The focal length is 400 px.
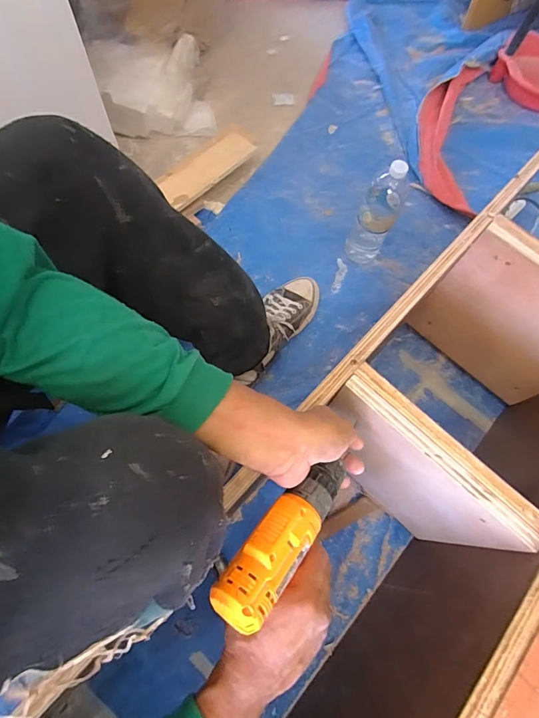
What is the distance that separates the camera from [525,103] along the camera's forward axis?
1110mm

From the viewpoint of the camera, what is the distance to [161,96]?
939mm

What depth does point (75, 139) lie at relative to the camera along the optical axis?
380 millimetres

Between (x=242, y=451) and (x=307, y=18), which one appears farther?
(x=307, y=18)

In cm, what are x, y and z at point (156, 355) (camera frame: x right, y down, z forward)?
(-9.1, -0.3, 32.2)

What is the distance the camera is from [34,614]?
23.7 centimetres

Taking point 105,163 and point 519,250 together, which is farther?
point 519,250

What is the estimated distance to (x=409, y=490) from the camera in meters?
0.565

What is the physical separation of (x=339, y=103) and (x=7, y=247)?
3.515ft

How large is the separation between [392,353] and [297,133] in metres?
0.639

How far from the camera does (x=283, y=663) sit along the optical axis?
0.354m

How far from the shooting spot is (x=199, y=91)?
1032 mm

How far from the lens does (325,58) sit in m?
1.123

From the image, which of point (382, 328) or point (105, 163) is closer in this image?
point (105, 163)

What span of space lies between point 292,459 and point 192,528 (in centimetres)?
12.1

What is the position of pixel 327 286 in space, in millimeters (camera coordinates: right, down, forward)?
(125, -159, 864)

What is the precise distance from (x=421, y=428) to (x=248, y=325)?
0.327 m

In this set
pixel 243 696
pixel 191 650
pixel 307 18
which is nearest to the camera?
pixel 243 696

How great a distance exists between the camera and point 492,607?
1.320 feet

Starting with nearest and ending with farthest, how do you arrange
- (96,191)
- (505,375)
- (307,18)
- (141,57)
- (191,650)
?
(96,191)
(191,650)
(505,375)
(141,57)
(307,18)

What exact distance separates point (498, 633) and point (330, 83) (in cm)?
124.6

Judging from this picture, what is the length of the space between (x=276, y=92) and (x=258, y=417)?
1059 millimetres

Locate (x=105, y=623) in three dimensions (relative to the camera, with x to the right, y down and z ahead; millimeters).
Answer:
(-109, 176, 264)
